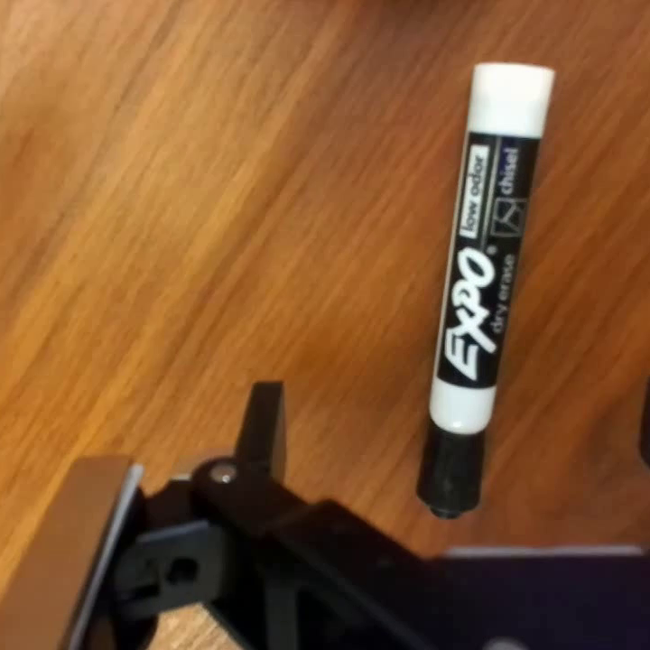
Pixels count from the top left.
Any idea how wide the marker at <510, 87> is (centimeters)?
I'd put it at 1.7 centimeters.
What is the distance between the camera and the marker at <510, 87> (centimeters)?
15.2 centimeters, roughly.
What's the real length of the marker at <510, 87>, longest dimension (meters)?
Around 0.119 meters long.
